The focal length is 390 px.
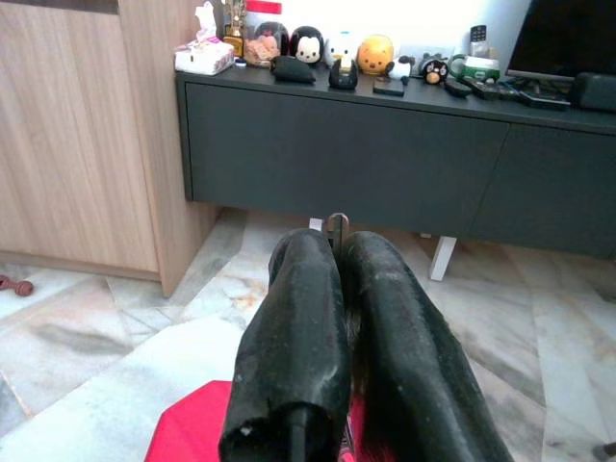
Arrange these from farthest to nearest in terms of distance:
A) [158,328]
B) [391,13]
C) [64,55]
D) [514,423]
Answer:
[391,13] → [158,328] → [514,423] → [64,55]

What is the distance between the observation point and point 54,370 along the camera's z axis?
831mm

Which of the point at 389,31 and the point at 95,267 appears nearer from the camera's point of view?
the point at 95,267

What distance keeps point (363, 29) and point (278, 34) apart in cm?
26.8

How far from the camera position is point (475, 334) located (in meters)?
1.024

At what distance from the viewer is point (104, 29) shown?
0.685 meters

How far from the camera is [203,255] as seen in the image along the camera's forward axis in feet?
3.966

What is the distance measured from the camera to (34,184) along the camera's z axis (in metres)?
0.885

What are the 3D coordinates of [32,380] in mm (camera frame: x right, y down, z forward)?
(-570, 324, 807)

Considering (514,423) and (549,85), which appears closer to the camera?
(514,423)

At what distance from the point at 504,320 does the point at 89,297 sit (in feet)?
3.732

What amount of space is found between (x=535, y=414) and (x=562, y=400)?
8.8cm

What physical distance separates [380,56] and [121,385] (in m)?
1.044

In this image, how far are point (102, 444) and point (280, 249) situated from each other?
2.750 feet

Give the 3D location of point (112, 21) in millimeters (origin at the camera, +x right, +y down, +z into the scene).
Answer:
(-338, -361, 676)

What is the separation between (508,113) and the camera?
85.7 cm

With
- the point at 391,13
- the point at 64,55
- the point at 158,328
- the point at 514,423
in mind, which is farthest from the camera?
the point at 391,13

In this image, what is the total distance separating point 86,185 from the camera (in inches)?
34.26

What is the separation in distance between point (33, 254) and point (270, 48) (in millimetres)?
829

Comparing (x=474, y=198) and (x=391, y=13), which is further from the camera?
(x=391, y=13)

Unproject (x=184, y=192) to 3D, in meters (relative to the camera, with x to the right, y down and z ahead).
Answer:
(-0.320, -0.089, 1.029)

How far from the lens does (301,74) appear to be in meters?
0.915

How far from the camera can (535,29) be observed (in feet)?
3.153
